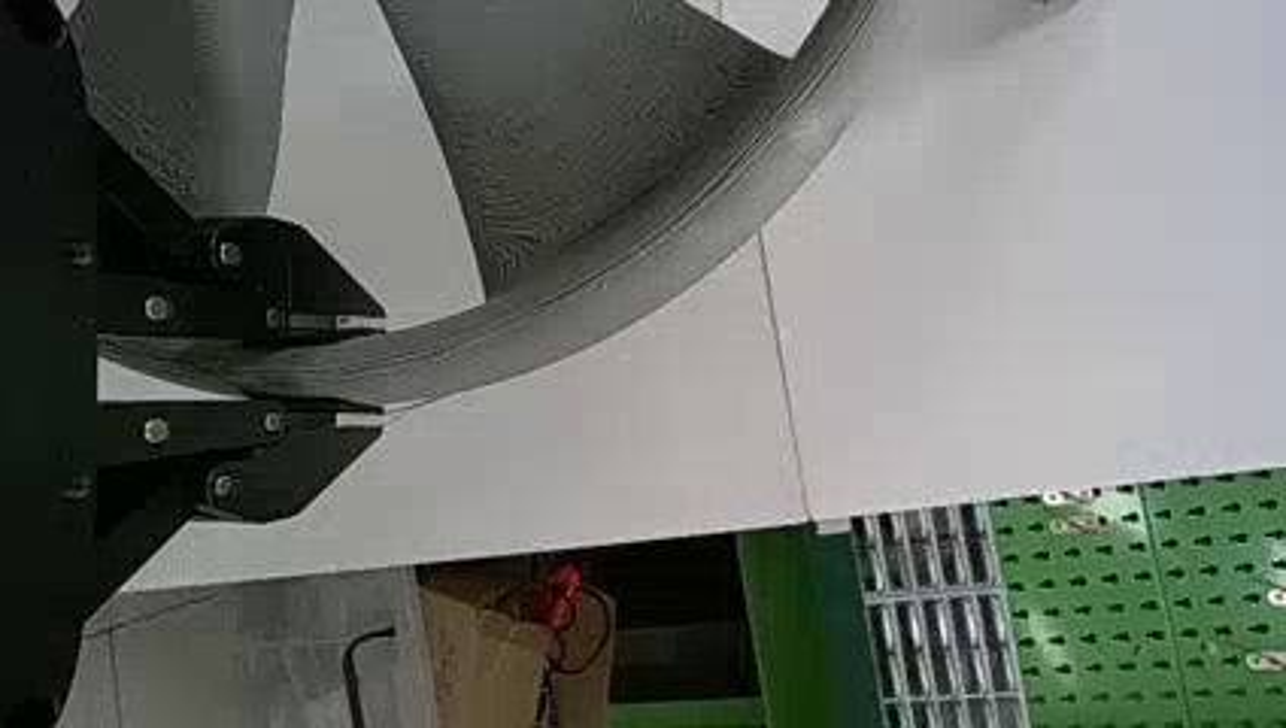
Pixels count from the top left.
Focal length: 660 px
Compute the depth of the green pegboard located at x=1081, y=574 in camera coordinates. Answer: 109.8 cm.
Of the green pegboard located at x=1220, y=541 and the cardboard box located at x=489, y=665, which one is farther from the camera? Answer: The green pegboard.
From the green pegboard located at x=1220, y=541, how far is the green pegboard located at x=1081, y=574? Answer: 21.8 cm.
